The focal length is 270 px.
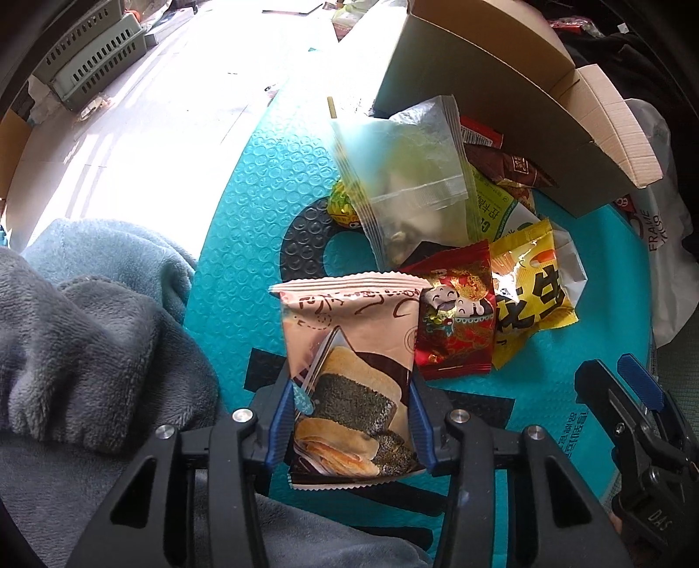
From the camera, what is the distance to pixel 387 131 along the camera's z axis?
0.373 feet

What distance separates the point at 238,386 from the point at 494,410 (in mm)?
160

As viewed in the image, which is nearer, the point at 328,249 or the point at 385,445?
the point at 385,445

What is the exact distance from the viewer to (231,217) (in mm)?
141

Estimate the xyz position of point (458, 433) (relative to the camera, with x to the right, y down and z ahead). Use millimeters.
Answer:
(34, 42, 69)

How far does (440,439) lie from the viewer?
0.070 m

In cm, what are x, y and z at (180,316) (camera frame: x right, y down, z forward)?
(-9.8, 1.2, 13.3)

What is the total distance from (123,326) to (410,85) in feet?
0.671

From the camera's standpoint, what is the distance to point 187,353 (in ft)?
0.351

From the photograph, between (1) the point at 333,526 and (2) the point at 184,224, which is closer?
(1) the point at 333,526

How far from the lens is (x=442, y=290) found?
0.135 meters

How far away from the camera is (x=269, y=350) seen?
0.135 meters

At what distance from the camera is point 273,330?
13.6cm

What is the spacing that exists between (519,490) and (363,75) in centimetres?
27.4

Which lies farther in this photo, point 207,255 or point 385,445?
point 207,255

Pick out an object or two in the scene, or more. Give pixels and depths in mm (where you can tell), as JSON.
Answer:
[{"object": "red packet", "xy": [454, 323], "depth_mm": 132}, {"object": "clear bag", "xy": [410, 187]}, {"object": "grey fleece blanket", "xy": [88, 341]}, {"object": "teal mat", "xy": [245, 244], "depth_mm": 140}, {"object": "yellow packet", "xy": [532, 279], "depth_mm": 127}, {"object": "pink rice-cracker packet", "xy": [349, 349], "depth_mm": 96}]

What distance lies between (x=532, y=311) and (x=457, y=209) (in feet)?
0.237

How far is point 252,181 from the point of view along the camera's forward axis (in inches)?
5.71
